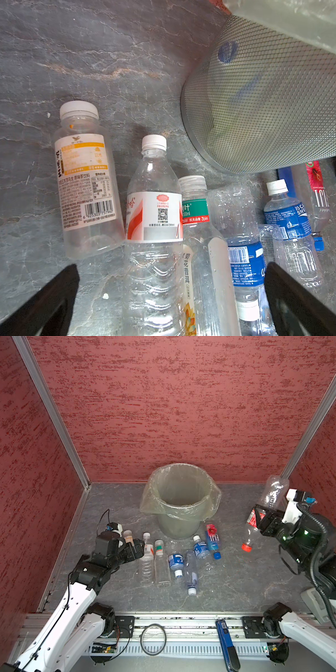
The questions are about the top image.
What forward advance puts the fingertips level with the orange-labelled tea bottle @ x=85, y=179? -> 9.3 centimetres
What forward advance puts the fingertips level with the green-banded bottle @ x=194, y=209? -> 12.9 centimetres
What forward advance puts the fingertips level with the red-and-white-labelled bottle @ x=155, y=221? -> 8.9 centimetres
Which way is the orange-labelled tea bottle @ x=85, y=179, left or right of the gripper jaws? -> Left
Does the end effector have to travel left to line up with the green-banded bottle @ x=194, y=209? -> Nope
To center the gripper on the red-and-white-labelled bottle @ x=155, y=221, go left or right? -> Left
